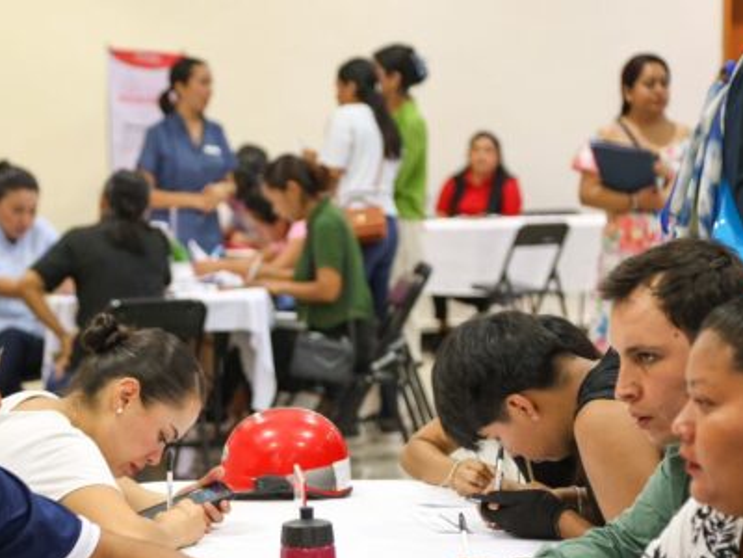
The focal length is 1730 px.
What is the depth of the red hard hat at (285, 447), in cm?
371.1
